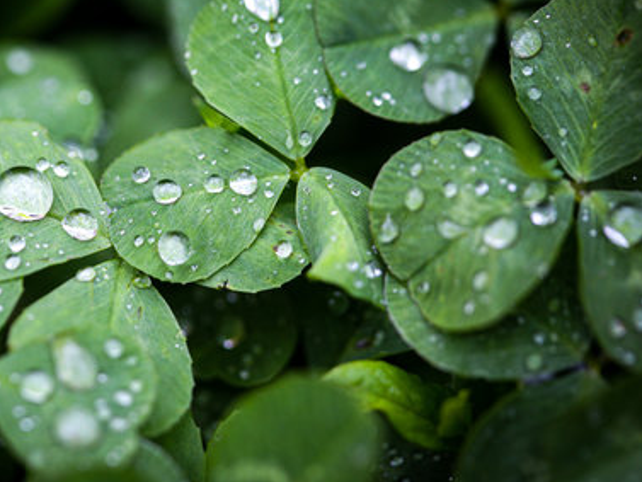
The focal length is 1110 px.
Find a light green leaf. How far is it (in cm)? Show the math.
Pixel: (504, 341)
Endpoints: (401, 334), (588, 336)
Size in the image = √((588 − 401)² + (336 − 334)²) = 187 px
Physical size ≈ 1.1 cm
Distance from the camera = focal length × physical size ÷ size in the image = 1110 × 1.1 ÷ 187 = 6.5 cm
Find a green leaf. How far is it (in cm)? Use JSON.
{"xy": [4, 206], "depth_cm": 7.4}
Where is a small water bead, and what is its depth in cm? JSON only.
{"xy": [22, 195], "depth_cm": 7.5}
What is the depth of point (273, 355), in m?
0.078
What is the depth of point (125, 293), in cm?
7.3
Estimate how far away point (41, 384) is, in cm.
6.6
